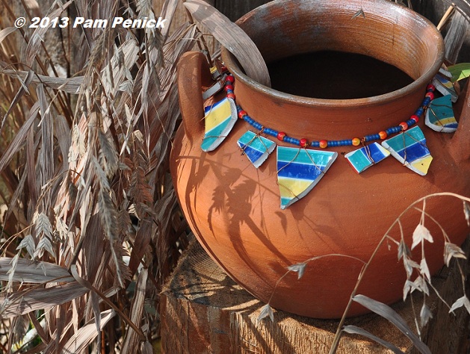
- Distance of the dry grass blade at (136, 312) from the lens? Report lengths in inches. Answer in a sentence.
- That's 43.1 in.
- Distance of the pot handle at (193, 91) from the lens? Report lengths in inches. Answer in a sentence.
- That's 38.8 in.
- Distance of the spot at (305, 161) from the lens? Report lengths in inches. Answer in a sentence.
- That's 37.1 in.
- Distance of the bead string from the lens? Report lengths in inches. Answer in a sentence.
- That's 37.2 in.
